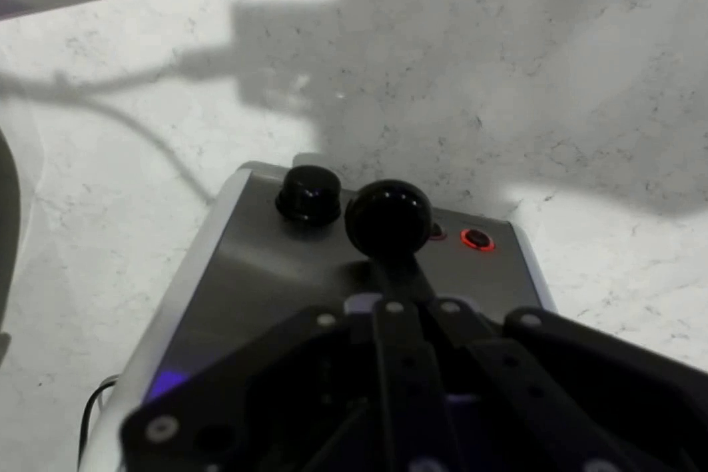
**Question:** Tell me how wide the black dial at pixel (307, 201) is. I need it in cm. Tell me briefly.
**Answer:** Something like 2.6 cm.

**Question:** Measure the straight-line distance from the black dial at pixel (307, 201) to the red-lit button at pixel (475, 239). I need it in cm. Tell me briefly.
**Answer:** Close to 7.8 cm.

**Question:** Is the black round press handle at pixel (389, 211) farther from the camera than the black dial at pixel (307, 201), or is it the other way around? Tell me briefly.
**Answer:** the black dial

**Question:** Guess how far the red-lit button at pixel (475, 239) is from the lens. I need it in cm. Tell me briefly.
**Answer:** Approximately 21.9 cm.

